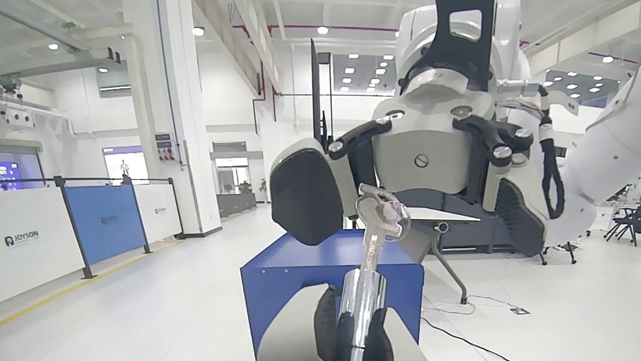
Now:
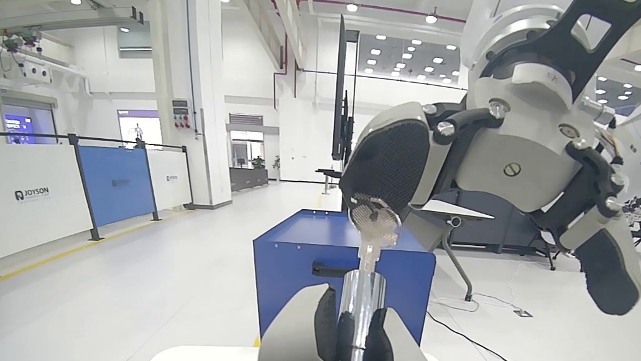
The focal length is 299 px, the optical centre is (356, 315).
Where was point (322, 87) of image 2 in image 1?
[301, 109]
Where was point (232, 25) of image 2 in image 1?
[208, 57]
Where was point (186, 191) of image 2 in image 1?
[176, 221]
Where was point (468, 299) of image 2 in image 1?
[464, 302]
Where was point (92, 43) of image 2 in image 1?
[72, 85]
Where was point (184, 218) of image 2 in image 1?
[176, 249]
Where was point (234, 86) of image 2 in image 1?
[214, 116]
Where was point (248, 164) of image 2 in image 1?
[235, 190]
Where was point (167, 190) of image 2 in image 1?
[156, 223]
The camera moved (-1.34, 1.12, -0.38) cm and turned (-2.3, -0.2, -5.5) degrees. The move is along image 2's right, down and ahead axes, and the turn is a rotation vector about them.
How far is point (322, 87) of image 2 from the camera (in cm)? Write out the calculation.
Match in image 1: (301, 109)
Lens distortion: too large to triangulate
Estimated depth ≈ 636.4 cm
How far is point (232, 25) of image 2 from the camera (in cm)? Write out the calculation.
Match in image 1: (208, 57)
Lens distortion: too large to triangulate
Estimated depth ≈ 541.7 cm
